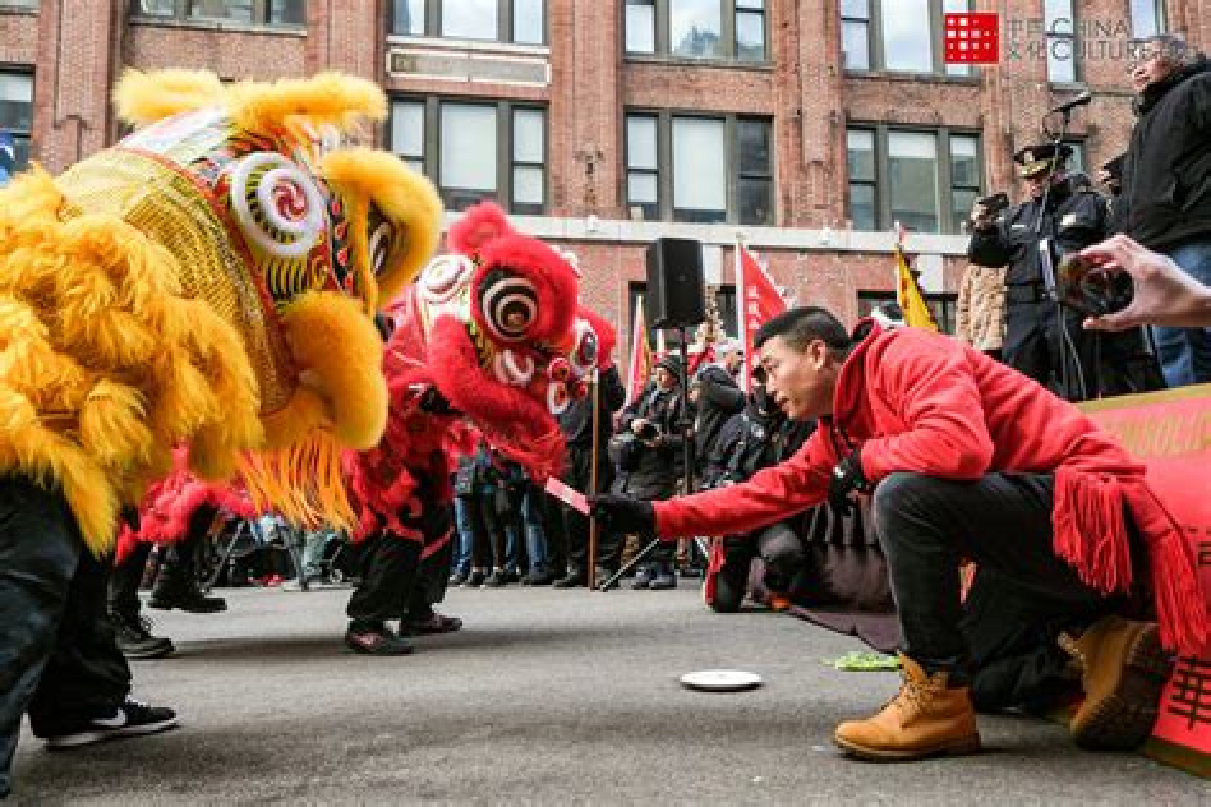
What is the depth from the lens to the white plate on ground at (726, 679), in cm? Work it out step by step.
Edges: (678, 680), (763, 680)
True size parallel to the image plane ≈ 27.7 cm
Size in pixels = 763 - 678 = 85 px
Focal length ≈ 1090 px
Depth = focal length * true size / size in pixels = 1090 * 27.7 / 85 = 355.2 cm
